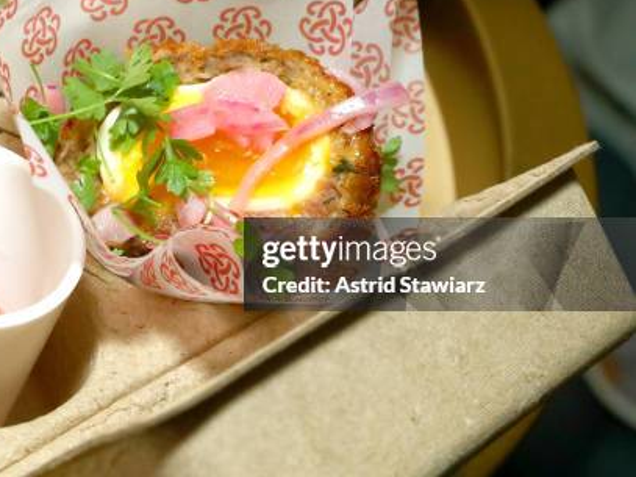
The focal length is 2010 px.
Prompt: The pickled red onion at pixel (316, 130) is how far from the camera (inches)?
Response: 19.3 inches

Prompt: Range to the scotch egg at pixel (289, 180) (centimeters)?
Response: 49.0 centimeters

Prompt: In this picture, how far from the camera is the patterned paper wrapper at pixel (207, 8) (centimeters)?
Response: 51.0 centimeters

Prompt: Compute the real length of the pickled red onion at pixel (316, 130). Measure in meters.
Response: 0.051 meters

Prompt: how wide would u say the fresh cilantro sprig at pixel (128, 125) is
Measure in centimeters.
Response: 3.6 centimeters

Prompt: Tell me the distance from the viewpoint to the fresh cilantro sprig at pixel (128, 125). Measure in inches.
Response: 18.9 inches

